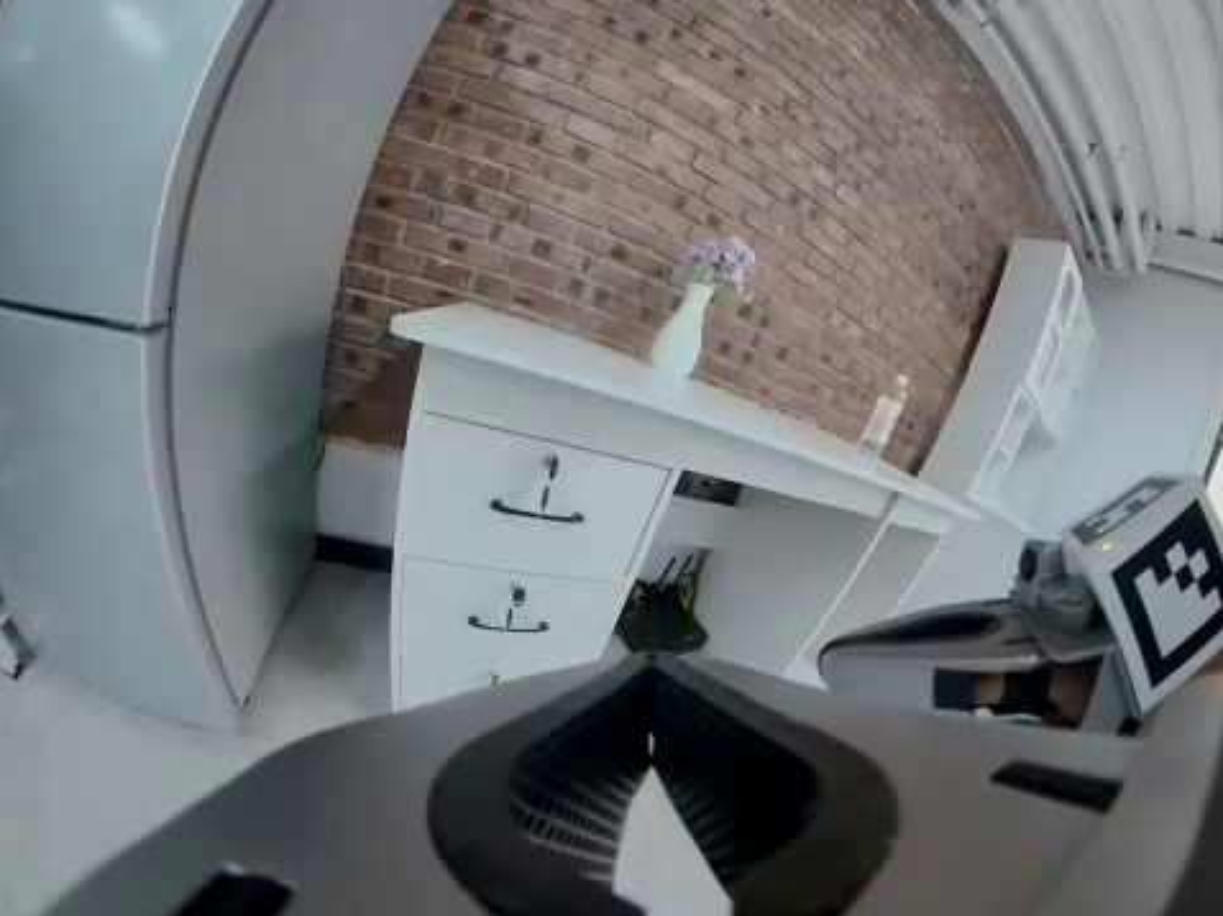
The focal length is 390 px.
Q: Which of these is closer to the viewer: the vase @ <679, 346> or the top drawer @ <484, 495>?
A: That's the top drawer.
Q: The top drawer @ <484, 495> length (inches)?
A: Approximately 12.1 inches.
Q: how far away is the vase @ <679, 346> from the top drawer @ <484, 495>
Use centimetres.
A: About 55.3 centimetres.
